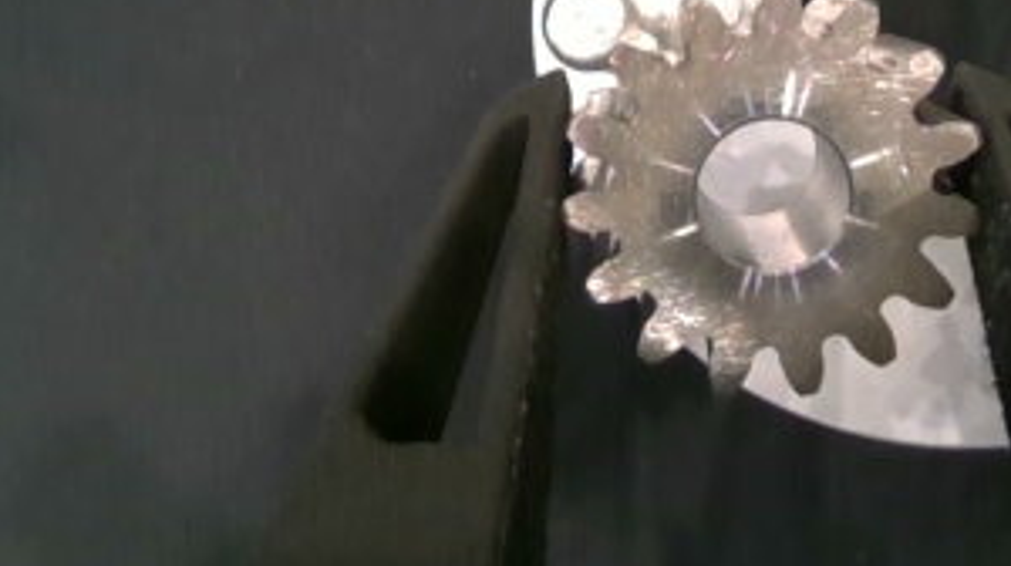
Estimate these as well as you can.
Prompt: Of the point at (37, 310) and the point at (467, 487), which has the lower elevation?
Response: The point at (37, 310).

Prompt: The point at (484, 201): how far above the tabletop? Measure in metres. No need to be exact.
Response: 0.09 m.

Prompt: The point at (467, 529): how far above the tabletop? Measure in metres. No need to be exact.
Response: 0.12 m.

